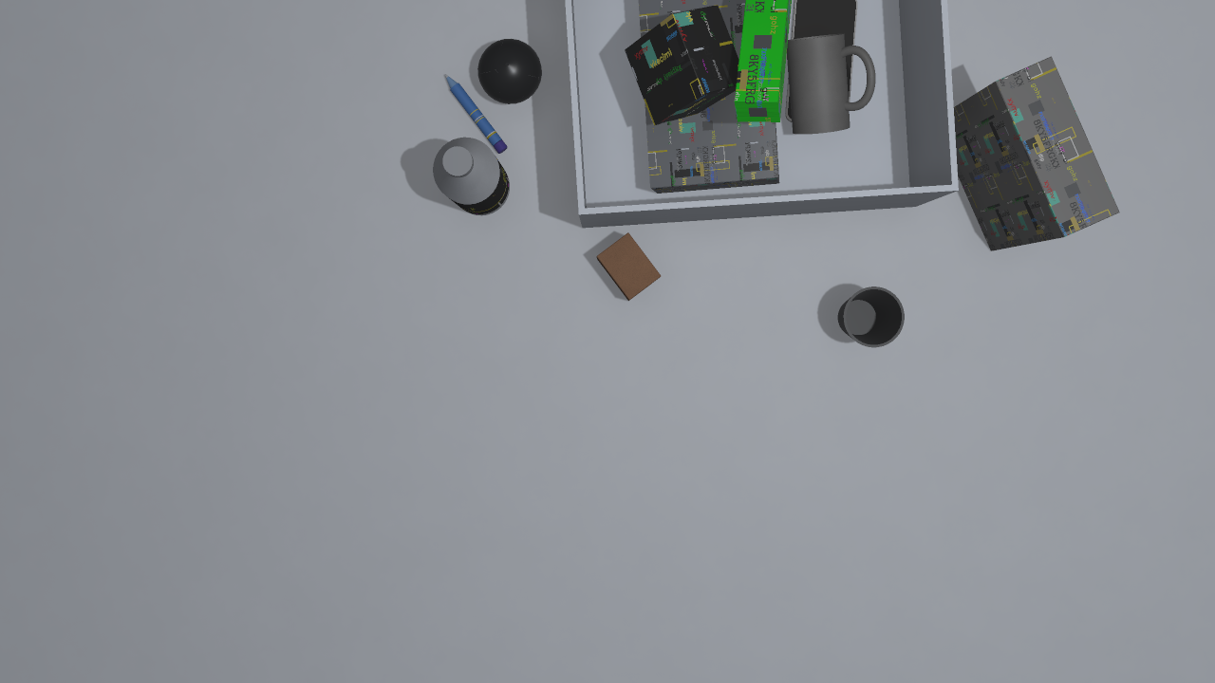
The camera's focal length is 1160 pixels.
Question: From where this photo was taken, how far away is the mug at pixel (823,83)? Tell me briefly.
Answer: Around 1.31 metres.

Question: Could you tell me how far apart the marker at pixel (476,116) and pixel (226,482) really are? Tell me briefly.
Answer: Close to 0.53 metres.

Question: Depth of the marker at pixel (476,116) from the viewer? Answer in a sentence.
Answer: It's about 1.38 metres away.

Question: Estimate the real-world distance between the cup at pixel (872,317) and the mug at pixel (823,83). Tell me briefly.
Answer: About 0.28 metres.

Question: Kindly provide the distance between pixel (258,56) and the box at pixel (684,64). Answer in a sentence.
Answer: The distance is about 0.53 metres.

